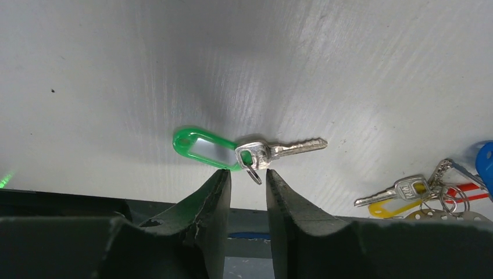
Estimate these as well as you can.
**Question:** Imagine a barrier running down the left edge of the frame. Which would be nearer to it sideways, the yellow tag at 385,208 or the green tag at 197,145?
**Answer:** the green tag

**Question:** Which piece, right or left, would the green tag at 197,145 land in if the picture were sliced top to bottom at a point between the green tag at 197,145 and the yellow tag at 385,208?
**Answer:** left

